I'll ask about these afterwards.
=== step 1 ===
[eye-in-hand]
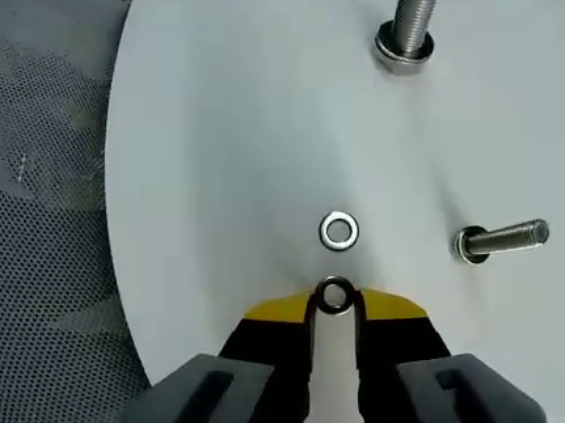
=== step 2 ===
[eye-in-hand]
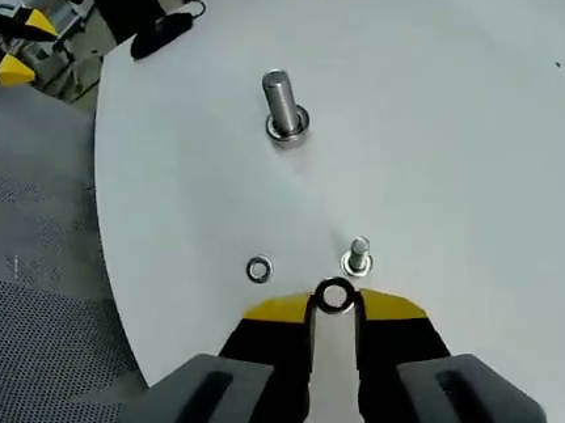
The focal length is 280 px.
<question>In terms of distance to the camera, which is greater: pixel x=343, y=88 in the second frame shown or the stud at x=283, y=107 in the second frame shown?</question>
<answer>Pixel x=343, y=88 in the second frame shown</answer>
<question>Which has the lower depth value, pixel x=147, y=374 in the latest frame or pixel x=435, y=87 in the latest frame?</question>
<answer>Pixel x=147, y=374 in the latest frame</answer>
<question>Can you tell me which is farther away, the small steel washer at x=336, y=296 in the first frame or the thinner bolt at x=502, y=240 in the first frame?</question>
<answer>The small steel washer</answer>
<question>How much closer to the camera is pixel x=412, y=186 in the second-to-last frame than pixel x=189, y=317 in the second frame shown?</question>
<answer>6.4 cm</answer>
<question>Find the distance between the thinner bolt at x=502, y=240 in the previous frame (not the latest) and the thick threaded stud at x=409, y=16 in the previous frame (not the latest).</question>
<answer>11.5 cm</answer>
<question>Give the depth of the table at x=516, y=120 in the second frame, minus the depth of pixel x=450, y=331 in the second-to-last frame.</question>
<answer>7.2 cm</answer>
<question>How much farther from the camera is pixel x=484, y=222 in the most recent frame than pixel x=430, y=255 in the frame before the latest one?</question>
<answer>4.6 cm</answer>
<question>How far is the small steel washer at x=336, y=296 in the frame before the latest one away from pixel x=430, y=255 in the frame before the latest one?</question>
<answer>5.0 cm</answer>
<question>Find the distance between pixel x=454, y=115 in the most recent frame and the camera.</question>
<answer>20.2 cm</answer>
